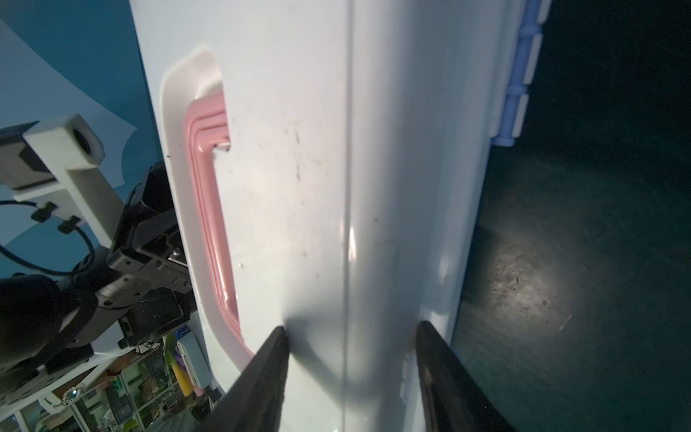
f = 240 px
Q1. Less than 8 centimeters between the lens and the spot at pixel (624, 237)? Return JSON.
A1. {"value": false}

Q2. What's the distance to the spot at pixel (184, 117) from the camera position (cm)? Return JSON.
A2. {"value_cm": 9.8}

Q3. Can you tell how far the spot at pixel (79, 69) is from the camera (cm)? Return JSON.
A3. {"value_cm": 43.6}

